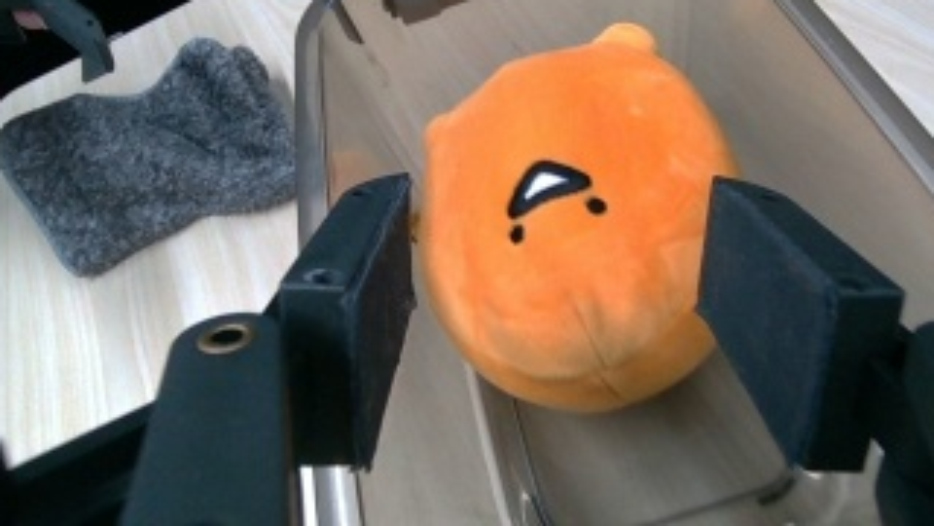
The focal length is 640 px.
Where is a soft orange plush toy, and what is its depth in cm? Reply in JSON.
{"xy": [579, 153], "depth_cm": 20.0}
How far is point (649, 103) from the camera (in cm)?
21.8
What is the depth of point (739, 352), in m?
0.09
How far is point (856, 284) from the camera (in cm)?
7.1
